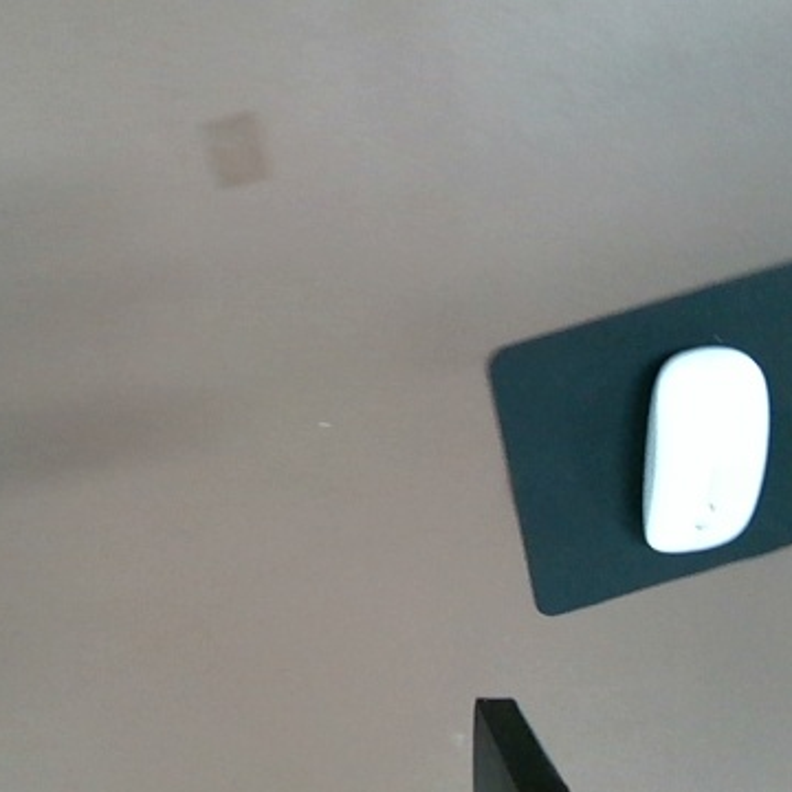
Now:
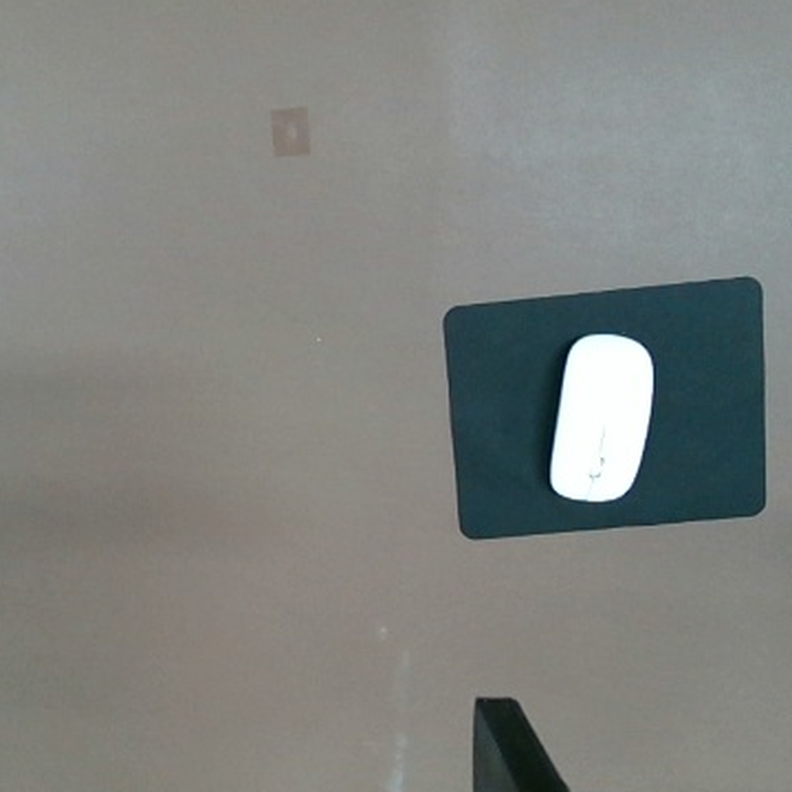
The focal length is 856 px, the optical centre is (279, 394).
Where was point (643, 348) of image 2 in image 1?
[750, 359]
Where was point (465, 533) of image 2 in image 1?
[543, 611]
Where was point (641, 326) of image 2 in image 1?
[741, 326]
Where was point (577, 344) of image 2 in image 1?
[666, 367]
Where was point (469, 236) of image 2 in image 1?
[509, 253]
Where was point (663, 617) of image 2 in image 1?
[781, 646]
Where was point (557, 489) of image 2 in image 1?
[655, 545]
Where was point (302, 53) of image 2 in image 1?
[234, 34]
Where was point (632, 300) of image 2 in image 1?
[728, 296]
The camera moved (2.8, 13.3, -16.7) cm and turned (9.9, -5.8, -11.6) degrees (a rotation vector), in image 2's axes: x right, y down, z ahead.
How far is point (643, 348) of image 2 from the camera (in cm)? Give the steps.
In image 1: (750, 359)
Lens distortion: small
Without the rotation = (750, 359) rotated by (-9.9, 5.8, 11.6) degrees = (861, 623)
Disparity in y = 623 - 348 = 275 px
Pixels from centre = 623 - 394 = 229 px
Depth = (focal length × move down - pixels from centre × move ahead) / disparity = (856 × 13.3 - 229 × (-16.7)) / 275 = (11384.8 - (-3824.3)) / 275 = 15209.1 / 275 = 55.3 cm
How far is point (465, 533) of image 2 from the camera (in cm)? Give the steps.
In image 1: (543, 611)
Lens distortion: small
Without the rotation = (543, 611) rotated by (-9.9, 5.8, 11.6) degrees = (592, 853)
Disparity in y = 853 - 533 = 320 px
Pixels from centre = 853 - 394 = 459 px
Depth = (focal length × move down - pixels from centre × move ahead) / disparity = (856 × 13.3 - 459 × (-16.7)) / 320 = (11384.8 - (-7665.3)) / 320 = 19050.1 / 320 = 59.5 cm
